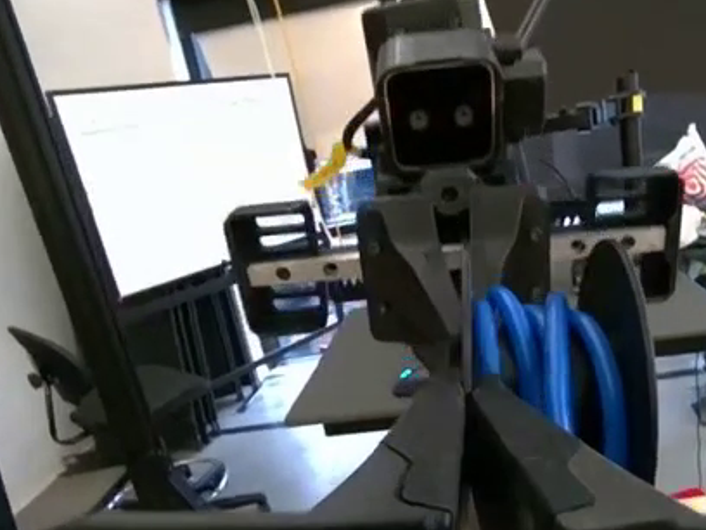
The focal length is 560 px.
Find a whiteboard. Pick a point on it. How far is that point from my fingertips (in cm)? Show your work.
Where the fingertips would meet: at (465, 395), depth ≈ 10.9 cm
Whiteboard: at (187, 151), depth ≈ 281.0 cm
Forward = object depth - fingertip depth = 281.0 - 10.9 = 270.1 cm
Right of the fingertips ≈ -113.9 cm
Down from the fingertips ≈ -76.7 cm
Straight-line distance = sqrt(forward^2 + right^2 + down^2) = sqrt(270.1^2 + (-113.9)^2 + (-76.7)^2) = 303.0 cm
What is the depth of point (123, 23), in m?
2.931
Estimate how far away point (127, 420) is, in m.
0.626
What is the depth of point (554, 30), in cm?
304.1
